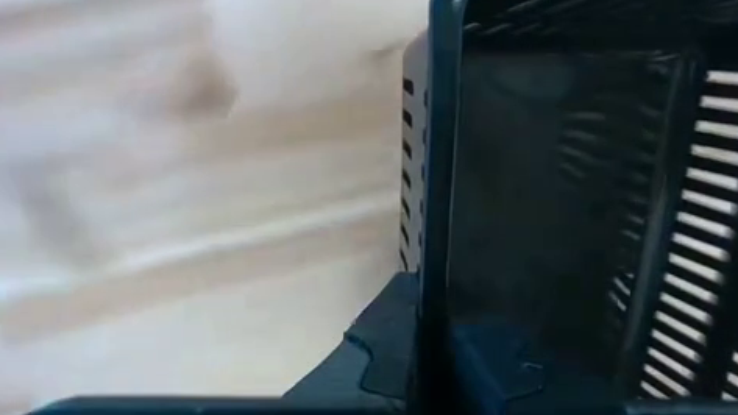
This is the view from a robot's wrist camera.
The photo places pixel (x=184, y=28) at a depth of 159 millimeters.
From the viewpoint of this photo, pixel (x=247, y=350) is 191 millimeters away.
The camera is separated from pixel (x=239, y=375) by 193 millimeters.
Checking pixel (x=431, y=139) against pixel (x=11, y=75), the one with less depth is pixel (x=431, y=139).
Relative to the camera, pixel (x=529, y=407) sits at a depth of 56 millimeters.
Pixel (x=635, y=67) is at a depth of 166 millimeters.
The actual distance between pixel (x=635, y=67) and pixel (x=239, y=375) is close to 180 millimeters.
